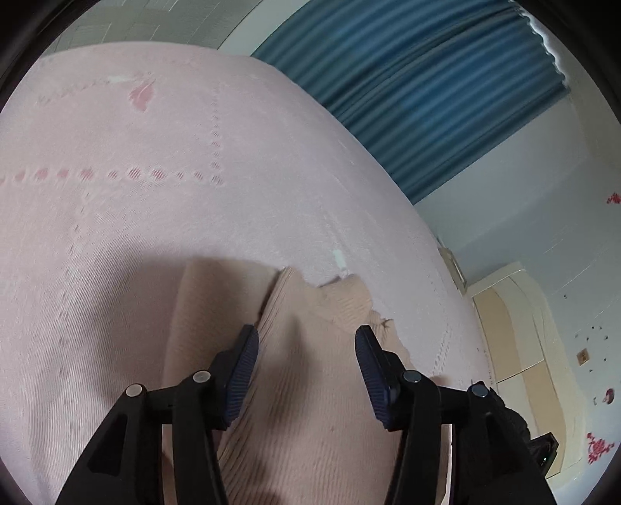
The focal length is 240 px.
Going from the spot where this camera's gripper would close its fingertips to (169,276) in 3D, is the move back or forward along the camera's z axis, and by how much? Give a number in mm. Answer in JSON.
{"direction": "forward", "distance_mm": 21}

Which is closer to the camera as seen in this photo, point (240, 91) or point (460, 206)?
point (240, 91)

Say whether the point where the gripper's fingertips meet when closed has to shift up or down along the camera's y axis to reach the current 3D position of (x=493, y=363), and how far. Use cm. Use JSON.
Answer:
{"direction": "down", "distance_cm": 57.8}

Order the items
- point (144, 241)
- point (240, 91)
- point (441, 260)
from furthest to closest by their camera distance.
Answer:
point (441, 260)
point (240, 91)
point (144, 241)

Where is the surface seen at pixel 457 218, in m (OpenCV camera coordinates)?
(1.415, -0.477, 1.887)

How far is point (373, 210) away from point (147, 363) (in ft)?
1.991

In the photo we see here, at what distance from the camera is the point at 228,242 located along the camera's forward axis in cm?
20.9

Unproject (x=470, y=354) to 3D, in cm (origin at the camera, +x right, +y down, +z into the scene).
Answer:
(68.5, 35.1, 78.2)

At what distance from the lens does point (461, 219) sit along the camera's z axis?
1880 millimetres

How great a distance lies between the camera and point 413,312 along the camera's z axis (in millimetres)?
459

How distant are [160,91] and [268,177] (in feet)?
0.772

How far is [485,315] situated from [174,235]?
1915 mm

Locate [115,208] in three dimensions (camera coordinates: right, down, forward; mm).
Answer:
(-149, -48, 138)

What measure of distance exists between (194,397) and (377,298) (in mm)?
339

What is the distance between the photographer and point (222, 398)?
2.46 inches

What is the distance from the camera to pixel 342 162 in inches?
25.34

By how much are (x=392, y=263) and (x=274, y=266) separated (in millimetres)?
344

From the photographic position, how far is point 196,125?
25.8 cm

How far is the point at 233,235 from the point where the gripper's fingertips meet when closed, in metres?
0.129

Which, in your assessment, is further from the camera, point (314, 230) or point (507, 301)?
point (507, 301)

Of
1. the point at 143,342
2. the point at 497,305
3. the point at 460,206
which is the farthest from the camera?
the point at 460,206

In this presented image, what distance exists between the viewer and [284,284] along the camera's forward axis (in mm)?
188

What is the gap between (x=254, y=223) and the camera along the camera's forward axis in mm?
248

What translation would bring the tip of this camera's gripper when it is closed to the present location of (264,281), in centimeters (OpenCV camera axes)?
(-3.2, -2.6, 5.0)

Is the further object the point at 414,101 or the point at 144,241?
the point at 414,101

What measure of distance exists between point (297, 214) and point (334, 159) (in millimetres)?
368

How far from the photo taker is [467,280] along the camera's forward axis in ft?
5.935
